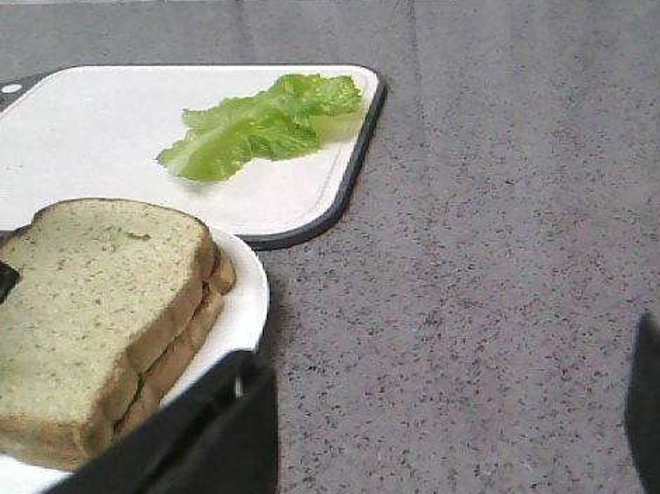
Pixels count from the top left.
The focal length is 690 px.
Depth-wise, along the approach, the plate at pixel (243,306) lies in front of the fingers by 22.0 cm.
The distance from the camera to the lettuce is 48.9 cm.
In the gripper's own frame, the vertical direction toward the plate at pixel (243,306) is down.
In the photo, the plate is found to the left of the gripper.
